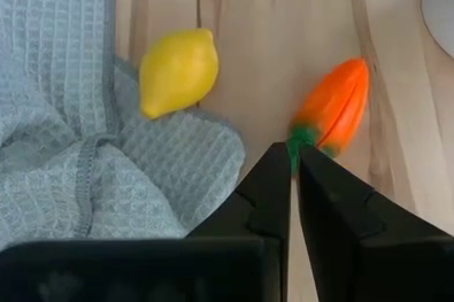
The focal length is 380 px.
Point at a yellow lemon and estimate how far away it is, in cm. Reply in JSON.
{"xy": [179, 63], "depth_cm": 20.9}
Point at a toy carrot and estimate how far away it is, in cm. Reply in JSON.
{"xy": [328, 118], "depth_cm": 21.8}
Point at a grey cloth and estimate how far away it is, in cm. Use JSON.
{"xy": [54, 167], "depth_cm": 15.8}
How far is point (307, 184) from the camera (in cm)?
8.9
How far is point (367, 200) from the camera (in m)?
0.07
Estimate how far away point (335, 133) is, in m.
0.22
